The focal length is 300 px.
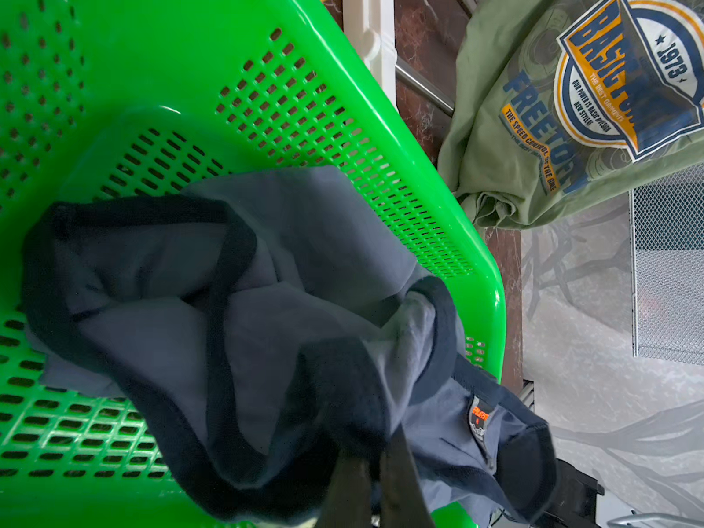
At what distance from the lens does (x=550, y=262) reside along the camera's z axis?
2.240 ft

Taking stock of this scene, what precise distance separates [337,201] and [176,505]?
0.607 ft

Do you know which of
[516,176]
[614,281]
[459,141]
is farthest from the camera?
[614,281]

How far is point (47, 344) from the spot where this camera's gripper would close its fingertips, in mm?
132

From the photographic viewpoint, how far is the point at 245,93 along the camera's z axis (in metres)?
0.169

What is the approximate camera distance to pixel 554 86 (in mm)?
328

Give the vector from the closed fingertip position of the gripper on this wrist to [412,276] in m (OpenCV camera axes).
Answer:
(0.036, -0.041, 0.116)

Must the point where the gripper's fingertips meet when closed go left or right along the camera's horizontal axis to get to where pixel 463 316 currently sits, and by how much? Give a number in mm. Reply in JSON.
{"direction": "right", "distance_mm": 115}

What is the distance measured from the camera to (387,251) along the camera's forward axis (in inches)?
7.89

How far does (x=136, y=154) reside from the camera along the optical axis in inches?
6.63

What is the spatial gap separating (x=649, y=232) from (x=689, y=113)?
30.6cm

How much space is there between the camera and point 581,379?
0.635 metres

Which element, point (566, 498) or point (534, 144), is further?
point (566, 498)

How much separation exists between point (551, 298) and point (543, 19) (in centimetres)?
56.4

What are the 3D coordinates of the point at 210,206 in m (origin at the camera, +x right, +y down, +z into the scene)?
(-0.072, -0.028, 0.161)

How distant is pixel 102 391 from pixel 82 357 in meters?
0.031

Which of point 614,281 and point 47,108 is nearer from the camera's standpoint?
point 47,108

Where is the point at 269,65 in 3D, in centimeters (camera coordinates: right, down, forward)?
(-4.1, -9.4, 15.3)

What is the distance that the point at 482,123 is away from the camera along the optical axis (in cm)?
37.0

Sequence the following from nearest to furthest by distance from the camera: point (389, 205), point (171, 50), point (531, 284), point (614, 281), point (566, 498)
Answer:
point (171, 50)
point (389, 205)
point (566, 498)
point (614, 281)
point (531, 284)

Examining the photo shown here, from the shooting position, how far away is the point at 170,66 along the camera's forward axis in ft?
0.502

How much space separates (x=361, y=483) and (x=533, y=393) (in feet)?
2.716

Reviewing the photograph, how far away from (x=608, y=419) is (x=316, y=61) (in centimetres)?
84.1

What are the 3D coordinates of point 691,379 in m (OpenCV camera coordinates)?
(0.646, 0.205, 0.508)

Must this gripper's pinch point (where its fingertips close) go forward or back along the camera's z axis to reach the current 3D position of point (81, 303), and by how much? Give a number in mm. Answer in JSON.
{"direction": "forward", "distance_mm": 36}

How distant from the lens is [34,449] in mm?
143

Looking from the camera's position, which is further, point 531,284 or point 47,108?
point 531,284
